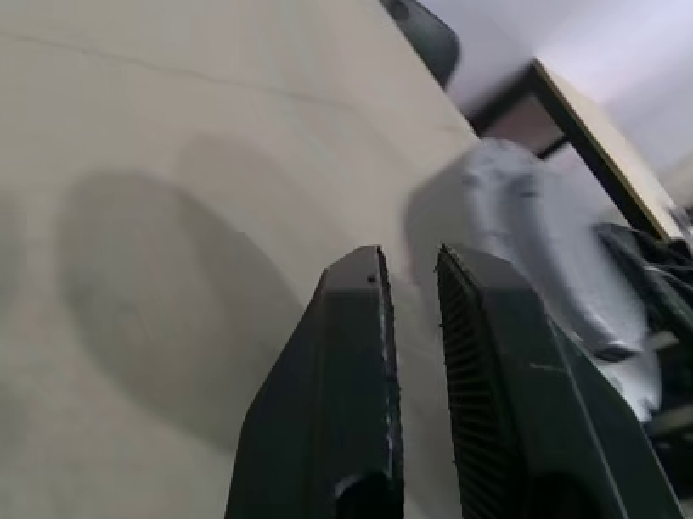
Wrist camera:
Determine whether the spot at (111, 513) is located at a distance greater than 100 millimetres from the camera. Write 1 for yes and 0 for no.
1

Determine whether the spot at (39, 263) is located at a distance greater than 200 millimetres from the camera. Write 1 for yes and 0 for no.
0

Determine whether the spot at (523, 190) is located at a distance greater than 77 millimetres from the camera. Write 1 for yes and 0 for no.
1

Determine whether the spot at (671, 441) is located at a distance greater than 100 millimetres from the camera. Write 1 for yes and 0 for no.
1

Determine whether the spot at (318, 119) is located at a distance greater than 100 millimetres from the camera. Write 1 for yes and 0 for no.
1

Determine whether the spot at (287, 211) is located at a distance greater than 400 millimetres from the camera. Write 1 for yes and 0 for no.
0

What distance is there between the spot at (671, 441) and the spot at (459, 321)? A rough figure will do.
approx 141 millimetres

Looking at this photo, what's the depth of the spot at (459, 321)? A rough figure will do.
I'd say 85 millimetres.

